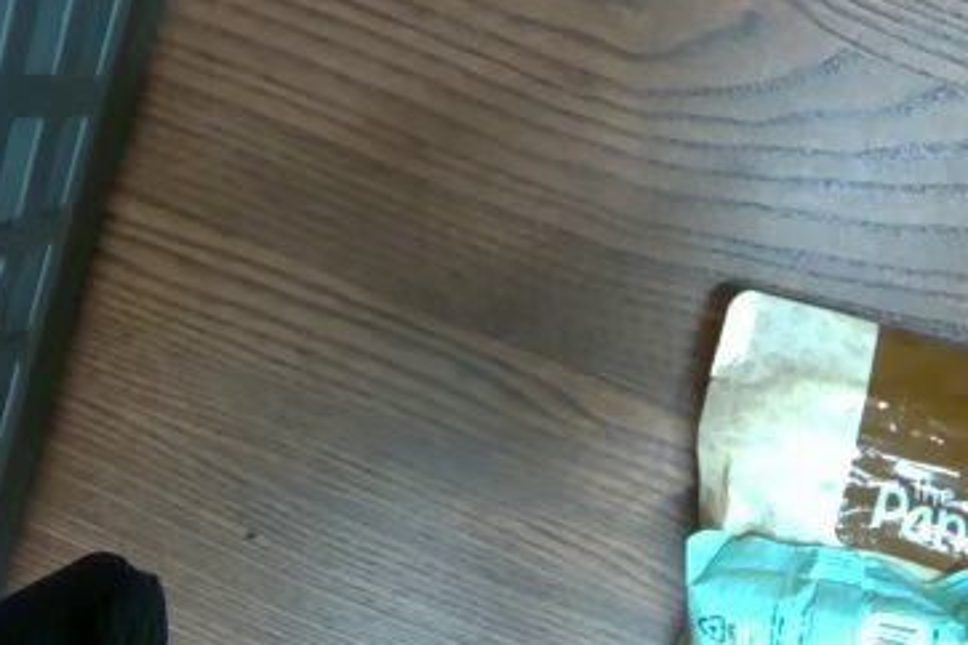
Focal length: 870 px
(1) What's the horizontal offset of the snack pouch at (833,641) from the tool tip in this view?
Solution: Right 7 centimeters
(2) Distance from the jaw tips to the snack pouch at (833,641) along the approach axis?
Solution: 10 centimeters
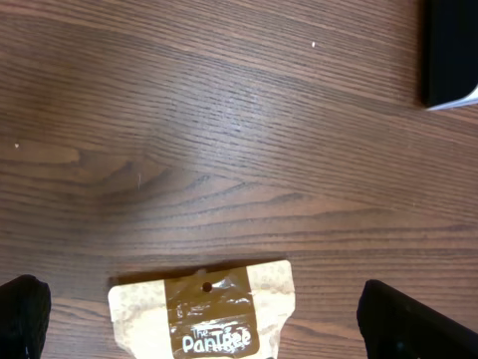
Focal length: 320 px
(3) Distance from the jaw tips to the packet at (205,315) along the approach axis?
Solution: 12 centimeters
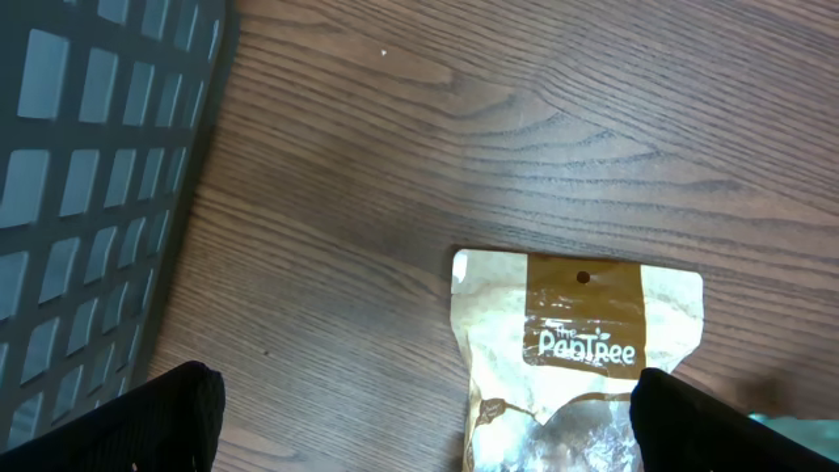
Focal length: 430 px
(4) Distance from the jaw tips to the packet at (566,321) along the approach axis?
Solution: 13 centimeters
